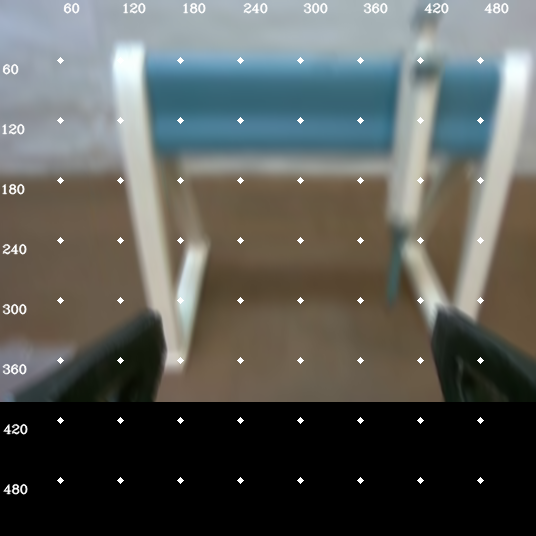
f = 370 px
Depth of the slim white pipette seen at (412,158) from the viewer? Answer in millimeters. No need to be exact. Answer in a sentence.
The slim white pipette seen at (412,158) sits about 256 mm away.
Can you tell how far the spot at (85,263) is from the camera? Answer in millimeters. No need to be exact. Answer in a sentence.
It's 491 mm away.
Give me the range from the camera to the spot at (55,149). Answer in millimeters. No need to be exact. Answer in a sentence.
It's 632 mm away.
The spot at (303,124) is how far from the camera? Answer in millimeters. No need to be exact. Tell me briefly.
275 mm from the camera.
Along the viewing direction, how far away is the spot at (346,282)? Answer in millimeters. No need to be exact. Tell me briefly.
About 444 mm.
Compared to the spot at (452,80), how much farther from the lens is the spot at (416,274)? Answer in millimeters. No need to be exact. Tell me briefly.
Around 173 mm, I think.
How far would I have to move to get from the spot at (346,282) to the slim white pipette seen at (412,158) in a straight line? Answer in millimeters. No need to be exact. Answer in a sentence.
It comes to 229 mm.
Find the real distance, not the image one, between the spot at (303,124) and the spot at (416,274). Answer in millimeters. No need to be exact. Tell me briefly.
Around 261 mm, point to point.
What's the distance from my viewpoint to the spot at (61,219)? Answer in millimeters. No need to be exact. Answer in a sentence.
The depth is 564 mm.
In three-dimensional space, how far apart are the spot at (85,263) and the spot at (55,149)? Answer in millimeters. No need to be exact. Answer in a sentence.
It's about 246 mm.
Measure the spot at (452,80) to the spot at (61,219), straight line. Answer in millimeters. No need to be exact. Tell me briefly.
Straight line: 547 mm.
